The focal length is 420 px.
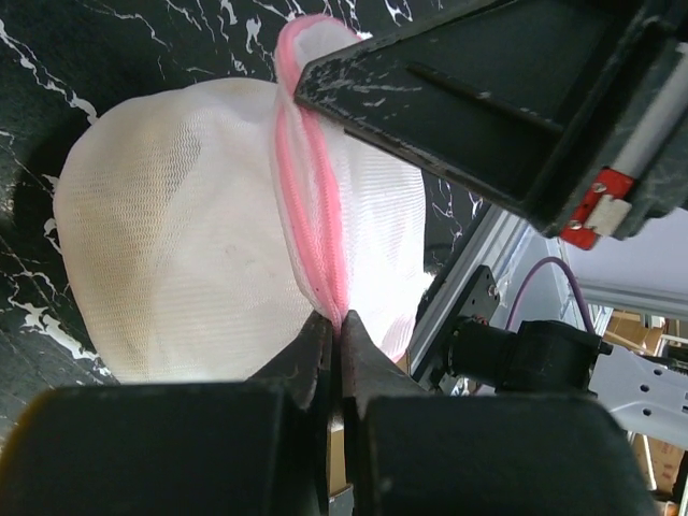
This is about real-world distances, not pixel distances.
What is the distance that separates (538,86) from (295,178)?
0.241ft

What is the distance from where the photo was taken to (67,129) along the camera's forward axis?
203 millimetres

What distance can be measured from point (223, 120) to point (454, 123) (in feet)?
0.301

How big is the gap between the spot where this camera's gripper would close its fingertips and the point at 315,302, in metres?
0.024

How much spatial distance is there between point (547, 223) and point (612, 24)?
0.053m

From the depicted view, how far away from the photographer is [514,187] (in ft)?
0.382

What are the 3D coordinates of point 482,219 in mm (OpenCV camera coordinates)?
(164, -51, 504)

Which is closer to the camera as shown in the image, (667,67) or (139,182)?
(667,67)

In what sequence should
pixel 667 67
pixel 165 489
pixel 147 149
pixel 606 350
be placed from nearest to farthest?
pixel 165 489 < pixel 667 67 < pixel 147 149 < pixel 606 350

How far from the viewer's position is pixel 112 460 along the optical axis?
0.100ft

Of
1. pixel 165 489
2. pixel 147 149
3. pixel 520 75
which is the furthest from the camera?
pixel 147 149

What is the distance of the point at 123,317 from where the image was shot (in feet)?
0.560

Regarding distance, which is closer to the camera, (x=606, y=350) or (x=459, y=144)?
(x=459, y=144)

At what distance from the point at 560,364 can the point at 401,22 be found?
33.1 centimetres

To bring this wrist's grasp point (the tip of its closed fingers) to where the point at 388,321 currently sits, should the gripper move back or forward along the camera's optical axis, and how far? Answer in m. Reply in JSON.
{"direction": "forward", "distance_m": 0.029}

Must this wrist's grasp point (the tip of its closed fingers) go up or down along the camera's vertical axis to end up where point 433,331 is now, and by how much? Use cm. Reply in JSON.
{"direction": "down", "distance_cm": 5.6}

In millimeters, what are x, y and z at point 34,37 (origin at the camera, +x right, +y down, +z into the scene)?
(-142, -103, 190)

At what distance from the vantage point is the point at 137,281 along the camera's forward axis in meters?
0.166

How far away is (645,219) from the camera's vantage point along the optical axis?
0.100 meters

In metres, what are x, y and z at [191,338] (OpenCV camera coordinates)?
(-0.061, 0.030, 0.167)

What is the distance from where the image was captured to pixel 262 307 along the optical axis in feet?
0.543

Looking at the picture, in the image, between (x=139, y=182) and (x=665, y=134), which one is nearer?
(x=665, y=134)

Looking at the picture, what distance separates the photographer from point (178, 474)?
1.17 inches

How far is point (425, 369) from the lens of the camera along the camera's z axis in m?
0.437

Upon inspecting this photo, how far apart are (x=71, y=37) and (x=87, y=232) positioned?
10.5 centimetres

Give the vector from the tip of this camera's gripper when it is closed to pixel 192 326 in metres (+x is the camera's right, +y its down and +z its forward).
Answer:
(-0.059, 0.006, 0.017)
